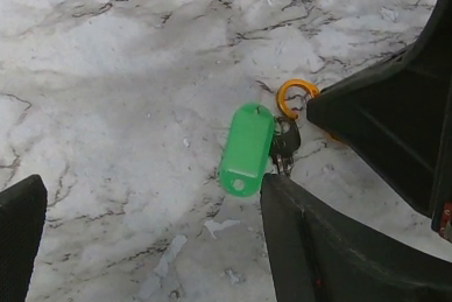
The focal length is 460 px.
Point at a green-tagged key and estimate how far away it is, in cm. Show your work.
Pixel: (253, 123)
Endpoints: (236, 195), (258, 105)
Span in the image = sqrt((258 - 236)^2 + (195 - 105)^2) = 93 px
Real span: about 4.8 cm
Distance from the camera = focal length * real span / span in the image = 460 * 4.8 / 93 = 23.7 cm
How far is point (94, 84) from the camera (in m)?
0.230
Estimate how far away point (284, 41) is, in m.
0.250
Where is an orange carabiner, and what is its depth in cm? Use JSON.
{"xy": [306, 86], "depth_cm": 24.5}
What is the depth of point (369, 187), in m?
0.243
